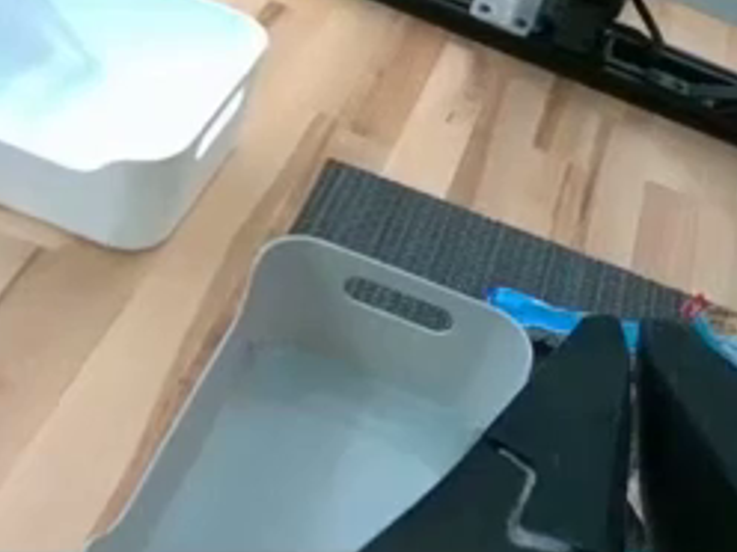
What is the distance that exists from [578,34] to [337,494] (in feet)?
1.877

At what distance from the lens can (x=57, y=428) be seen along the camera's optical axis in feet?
1.969

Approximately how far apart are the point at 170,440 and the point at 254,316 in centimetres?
10.0

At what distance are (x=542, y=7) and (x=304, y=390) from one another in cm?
54.9

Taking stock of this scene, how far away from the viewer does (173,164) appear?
653mm

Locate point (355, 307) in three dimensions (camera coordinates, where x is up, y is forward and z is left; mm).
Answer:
(-19, 643, 6)

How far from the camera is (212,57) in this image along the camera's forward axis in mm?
791

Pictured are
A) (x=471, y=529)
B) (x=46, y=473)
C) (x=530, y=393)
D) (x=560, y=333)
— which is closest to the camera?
(x=471, y=529)

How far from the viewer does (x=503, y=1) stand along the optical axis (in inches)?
40.19

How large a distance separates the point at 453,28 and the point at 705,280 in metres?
0.379

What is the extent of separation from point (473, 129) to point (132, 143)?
0.298 m

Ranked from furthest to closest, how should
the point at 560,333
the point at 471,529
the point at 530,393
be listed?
the point at 560,333 > the point at 530,393 > the point at 471,529

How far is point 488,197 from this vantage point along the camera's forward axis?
2.736 ft

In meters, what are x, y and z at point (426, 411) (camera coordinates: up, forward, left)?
(-0.090, 0.664, -0.042)

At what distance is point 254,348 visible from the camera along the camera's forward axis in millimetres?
661

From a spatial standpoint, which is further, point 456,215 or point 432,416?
point 456,215

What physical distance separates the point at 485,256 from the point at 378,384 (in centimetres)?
17.5

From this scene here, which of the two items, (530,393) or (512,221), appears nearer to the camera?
(530,393)

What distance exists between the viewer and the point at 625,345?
0.095m

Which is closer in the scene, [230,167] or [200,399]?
[200,399]

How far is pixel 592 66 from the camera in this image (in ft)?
3.222

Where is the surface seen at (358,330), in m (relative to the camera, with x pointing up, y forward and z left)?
(-0.035, 0.654, 0.004)

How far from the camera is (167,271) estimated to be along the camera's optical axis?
0.699 meters
